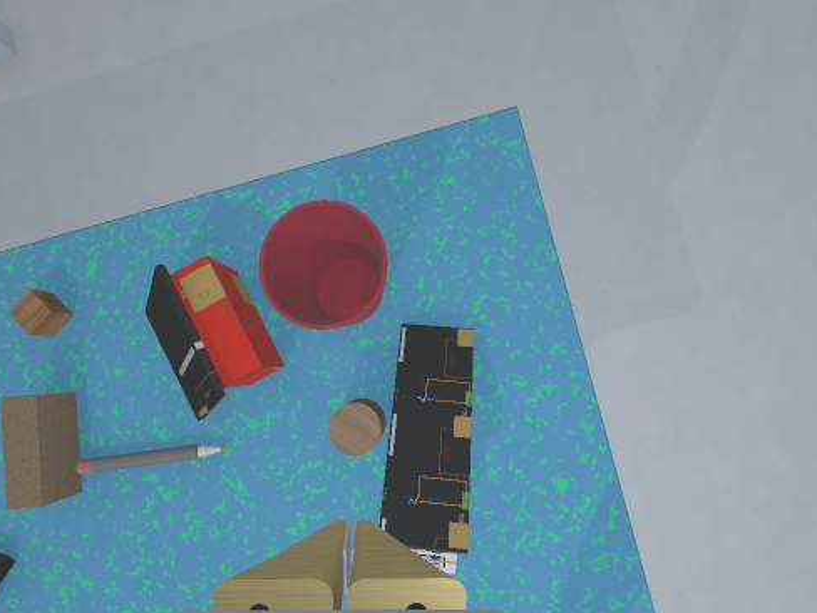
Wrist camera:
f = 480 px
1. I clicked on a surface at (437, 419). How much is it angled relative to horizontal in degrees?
26
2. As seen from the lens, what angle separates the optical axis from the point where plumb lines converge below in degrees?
7
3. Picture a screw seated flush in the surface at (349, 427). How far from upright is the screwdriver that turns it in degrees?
0
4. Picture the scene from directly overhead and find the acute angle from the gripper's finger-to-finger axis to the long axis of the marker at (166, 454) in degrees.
8
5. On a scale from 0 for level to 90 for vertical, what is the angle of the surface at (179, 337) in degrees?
50
